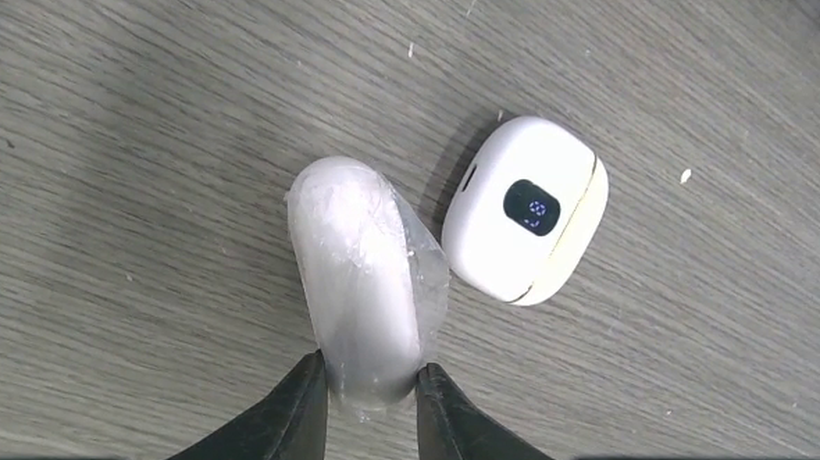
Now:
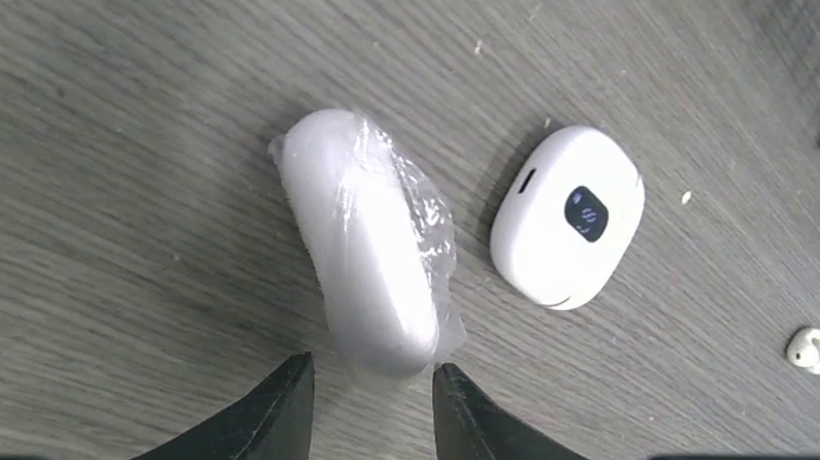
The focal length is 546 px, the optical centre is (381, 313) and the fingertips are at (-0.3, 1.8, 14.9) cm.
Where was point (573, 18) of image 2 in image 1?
[518, 6]
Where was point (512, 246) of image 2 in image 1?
[461, 244]
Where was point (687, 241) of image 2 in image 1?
[693, 222]
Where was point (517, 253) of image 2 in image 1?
[467, 251]
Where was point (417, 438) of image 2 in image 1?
[390, 435]
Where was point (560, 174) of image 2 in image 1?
[506, 169]
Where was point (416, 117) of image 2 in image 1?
[350, 127]
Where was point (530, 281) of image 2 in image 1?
[485, 278]
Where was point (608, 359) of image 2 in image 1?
[605, 352]
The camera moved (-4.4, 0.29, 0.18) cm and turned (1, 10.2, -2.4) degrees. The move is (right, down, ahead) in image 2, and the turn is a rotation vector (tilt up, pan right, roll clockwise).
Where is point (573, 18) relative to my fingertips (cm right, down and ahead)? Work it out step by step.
Match in image 1: (518, 6)
Lens distortion: small
Without the rotation = (518, 6) rotated by (-1, -10.2, 2.4) degrees = (429, 31)
Shift in x = 429 - 573 = -144 px
Pixels from centre = 429 - 381 = 48 px
Depth = (focal length * move right - pixels from centre * move ahead) / shift = (546 * (-4.4) - 48 * 0.18) / (-144) = (-2402.4 - 8.64) / (-144) = -2411.04 / (-144) = 16.7 cm
Right of the camera = (x - centre x) * depth / focal length = (573 - 381) * 16.7 / 546 = 5.9 cm
Down from the camera = (y - centre y) * depth / focal length = (18 - 313) * 16.7 / 546 = -9.0 cm
From the fingertips = (right, down, depth) - fingertips = (5.9, -9.0, 16.7) - (-0.3, 1.8, 14.9) = (6.2, -10.8, 1.8) cm
Would closing now pinch that exact spot? no
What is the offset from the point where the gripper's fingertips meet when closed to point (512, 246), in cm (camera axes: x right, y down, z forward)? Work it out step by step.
Match in image 1: (461, 244)
Lens distortion: small
Without the rotation = (461, 244) rotated by (-1, -10.2, 2.4) degrees = (366, 256)
Shift in x = 366 - 512 = -146 px
Pixels from centre = 366 - 381 = -15 px
Depth = (focal length * move right - pixels from centre * move ahead) / shift = (546 * (-4.4) - (-15) * 0.18) / (-146) = (-2402.4 - (-2.7)) / (-146) = -2399.7 / (-146) = 16.4 cm
Right of the camera = (x - centre x) * depth / focal length = (512 - 381) * 16.4 / 546 = 3.9 cm
Down from the camera = (y - centre y) * depth / focal length = (246 - 313) * 16.4 / 546 = -2.0 cm
From the fingertips = (right, down, depth) - fingertips = (3.9, -2.0, 16.4) - (-0.3, 1.8, 14.9) = (4.2, -3.8, 1.5) cm
Would closing now pinch that exact spot? no
